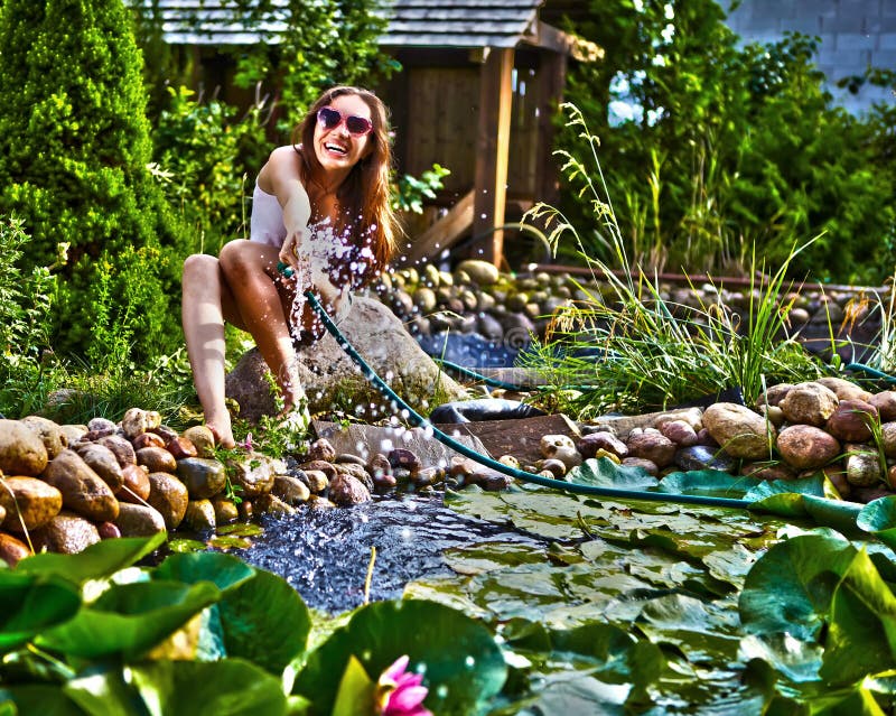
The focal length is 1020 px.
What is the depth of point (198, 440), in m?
3.025
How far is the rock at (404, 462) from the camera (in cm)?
362.9
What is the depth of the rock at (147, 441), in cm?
287.5
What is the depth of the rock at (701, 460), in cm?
375.0
